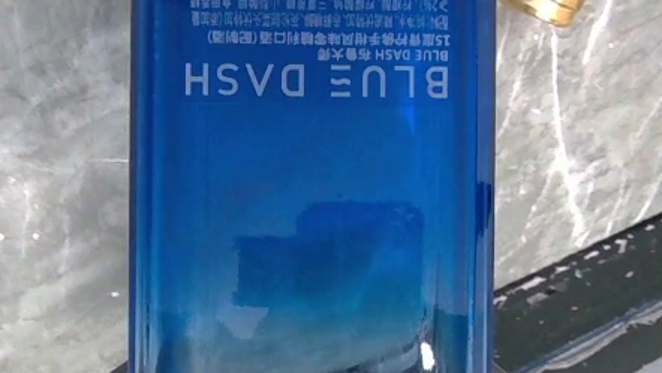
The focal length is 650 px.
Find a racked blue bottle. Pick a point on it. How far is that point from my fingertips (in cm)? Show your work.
Where the fingertips would meet: at (325, 357), depth ≈ 14.9 cm
Racked blue bottle: at (315, 18), depth ≈ 9.9 cm
Ahead = object depth − fingertip depth = 9.9 − 14.9 = -5.0 cm
Right of the fingertips ≈ 0.0 cm
Down from the fingertips ≈ -5.8 cm
Distance = √(ahead² + right² + down²) = √((-5.0)² + 0.0² + (-5.8)²) = 7.7 cm
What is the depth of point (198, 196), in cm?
10.0
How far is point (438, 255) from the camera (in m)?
0.10
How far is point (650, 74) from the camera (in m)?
0.31
